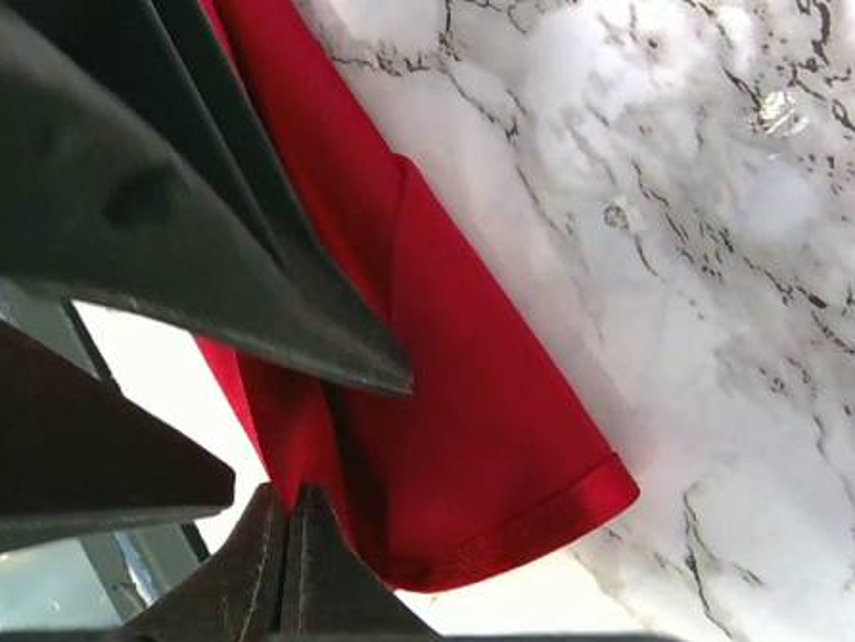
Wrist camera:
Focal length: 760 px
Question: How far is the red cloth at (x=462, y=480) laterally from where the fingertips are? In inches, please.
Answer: right: 1.3

